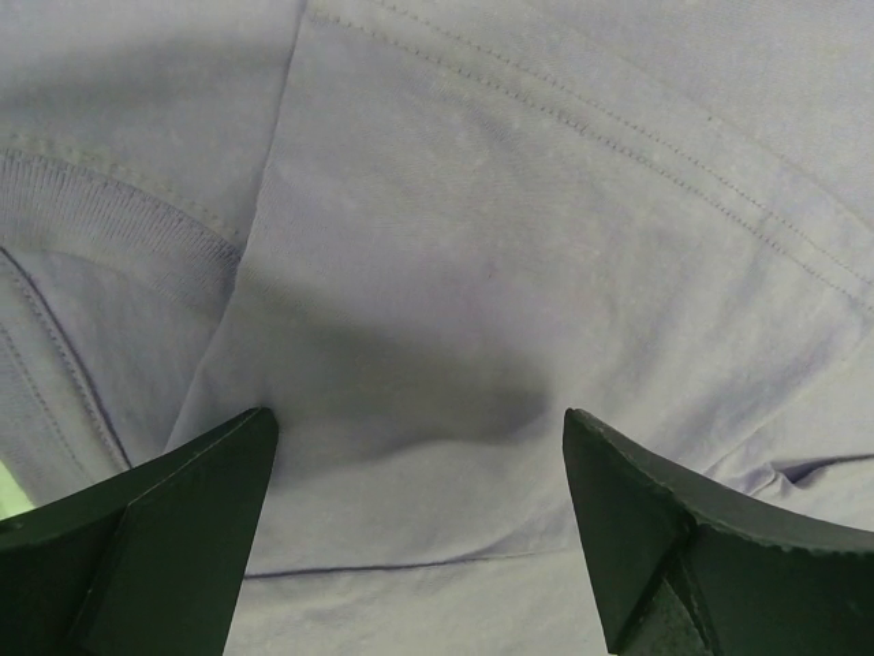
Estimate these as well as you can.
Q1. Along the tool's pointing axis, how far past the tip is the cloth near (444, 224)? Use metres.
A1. 0.034

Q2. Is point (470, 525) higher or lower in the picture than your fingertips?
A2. Lower

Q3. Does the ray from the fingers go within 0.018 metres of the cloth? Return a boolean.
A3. False

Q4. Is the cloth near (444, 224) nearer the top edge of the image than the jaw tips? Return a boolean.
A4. True

